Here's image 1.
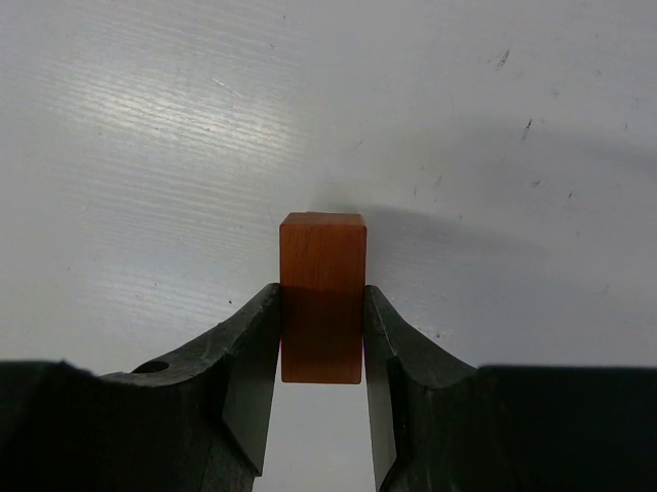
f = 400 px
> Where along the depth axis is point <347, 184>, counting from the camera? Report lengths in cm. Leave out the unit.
21.6
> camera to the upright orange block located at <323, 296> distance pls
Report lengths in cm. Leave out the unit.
14.1
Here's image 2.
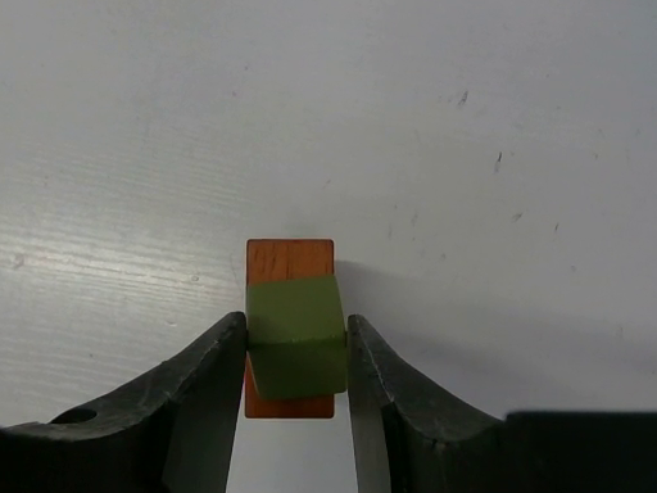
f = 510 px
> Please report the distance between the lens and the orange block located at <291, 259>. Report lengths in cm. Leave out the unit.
16.8
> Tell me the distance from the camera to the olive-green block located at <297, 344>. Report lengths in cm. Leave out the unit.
14.5
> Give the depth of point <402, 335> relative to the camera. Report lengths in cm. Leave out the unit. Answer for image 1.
9.5
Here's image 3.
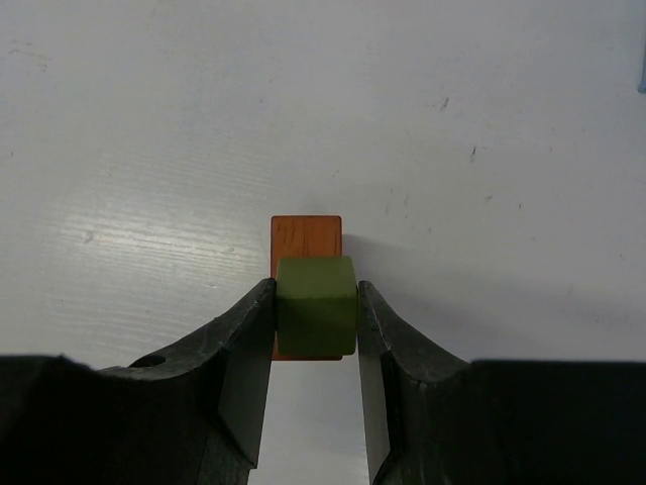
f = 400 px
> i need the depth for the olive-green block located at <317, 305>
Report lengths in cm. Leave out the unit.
13.8
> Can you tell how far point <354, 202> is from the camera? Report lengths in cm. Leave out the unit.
24.2
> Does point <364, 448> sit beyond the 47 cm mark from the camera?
no
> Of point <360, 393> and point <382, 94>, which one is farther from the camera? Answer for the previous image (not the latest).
point <382, 94>
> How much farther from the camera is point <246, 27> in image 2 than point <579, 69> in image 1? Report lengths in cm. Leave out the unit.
5.7
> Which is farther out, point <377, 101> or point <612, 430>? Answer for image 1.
point <377, 101>
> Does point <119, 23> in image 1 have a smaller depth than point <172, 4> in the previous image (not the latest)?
yes
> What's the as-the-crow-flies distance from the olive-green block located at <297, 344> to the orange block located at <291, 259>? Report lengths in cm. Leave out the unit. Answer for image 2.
3.3
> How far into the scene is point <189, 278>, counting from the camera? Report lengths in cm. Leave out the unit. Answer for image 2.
24.0
